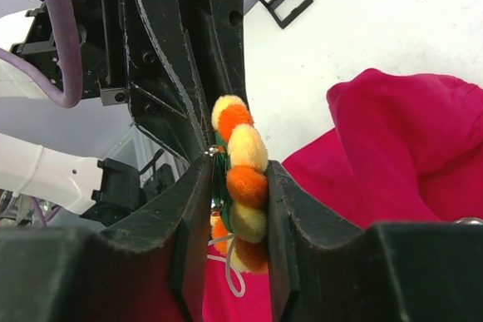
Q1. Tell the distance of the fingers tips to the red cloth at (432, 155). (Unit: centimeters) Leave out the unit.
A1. 24.1

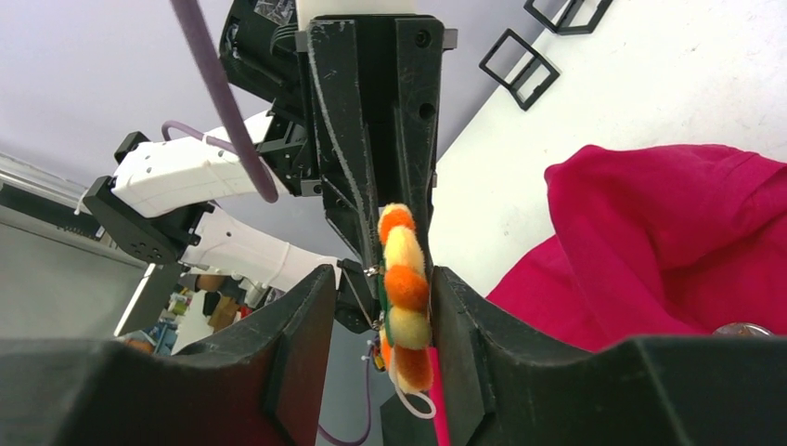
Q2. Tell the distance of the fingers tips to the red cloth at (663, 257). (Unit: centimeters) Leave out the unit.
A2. 25.2

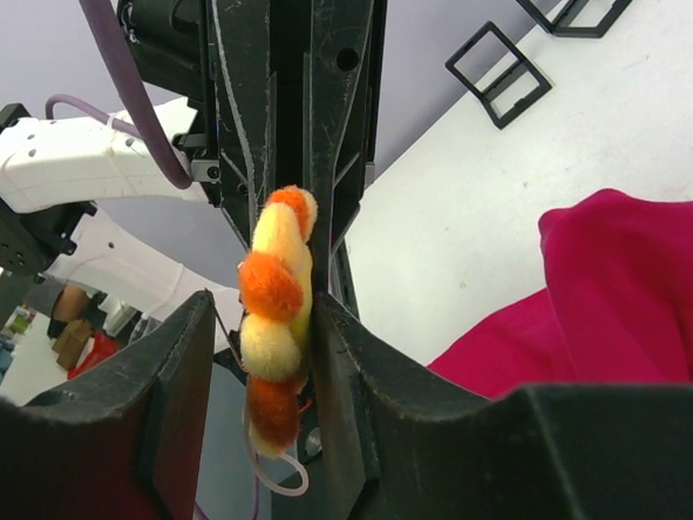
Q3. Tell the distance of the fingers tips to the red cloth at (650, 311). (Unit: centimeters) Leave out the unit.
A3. 24.2

